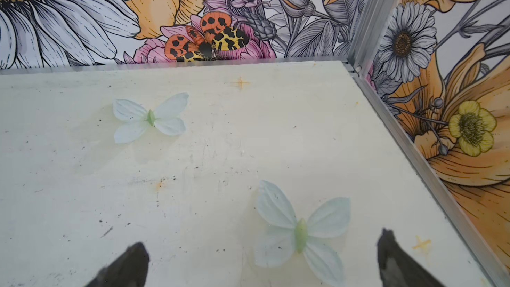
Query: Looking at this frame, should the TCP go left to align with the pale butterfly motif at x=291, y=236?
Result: nope
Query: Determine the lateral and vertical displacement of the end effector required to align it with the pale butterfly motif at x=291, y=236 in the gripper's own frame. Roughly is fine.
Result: Move 0.03 meters right and 0.11 meters down.
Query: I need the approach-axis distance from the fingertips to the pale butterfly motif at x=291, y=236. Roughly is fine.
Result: 0.10 meters from the fingertips.
